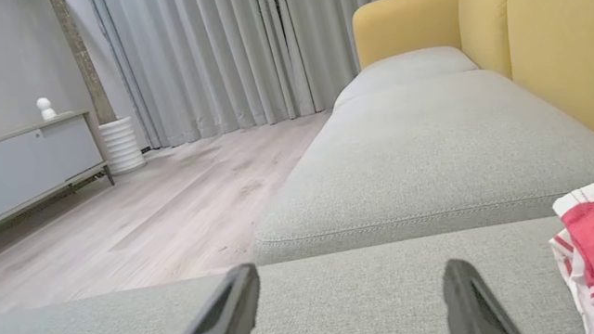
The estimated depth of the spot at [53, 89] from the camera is 322 cm.
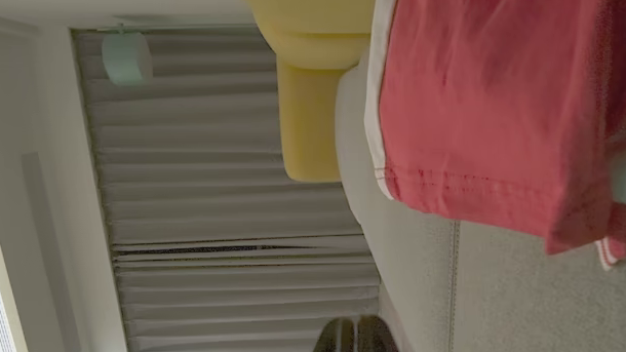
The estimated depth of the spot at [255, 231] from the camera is 379 cm.
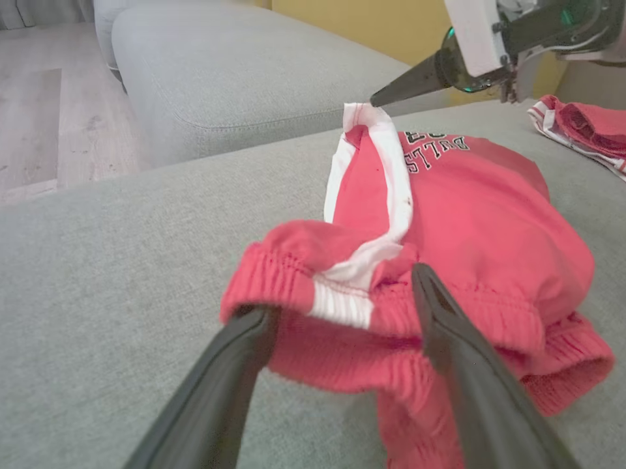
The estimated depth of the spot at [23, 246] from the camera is 22 cm.
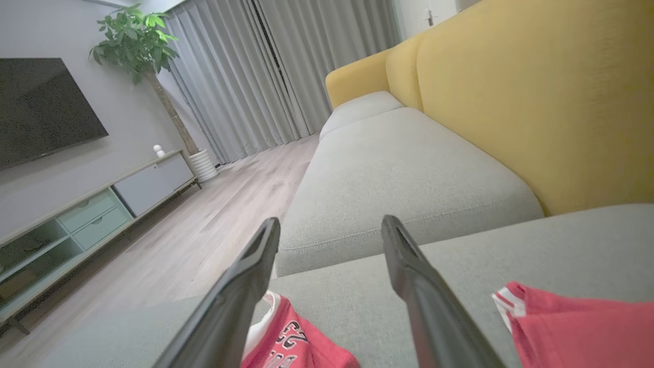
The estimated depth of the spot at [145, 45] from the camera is 253 cm.
